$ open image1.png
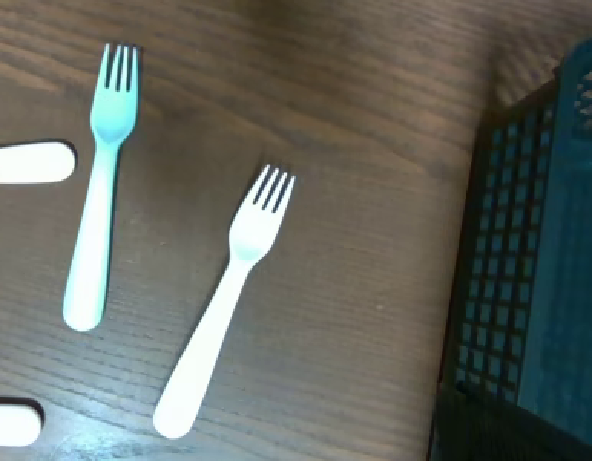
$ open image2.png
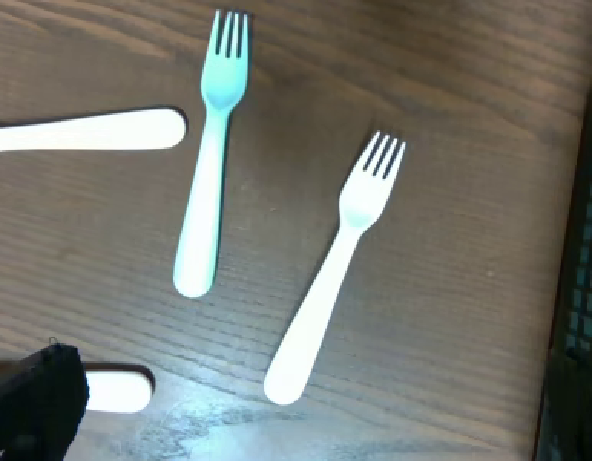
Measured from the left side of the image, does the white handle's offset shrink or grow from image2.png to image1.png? shrink
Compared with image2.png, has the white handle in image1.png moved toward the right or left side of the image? left
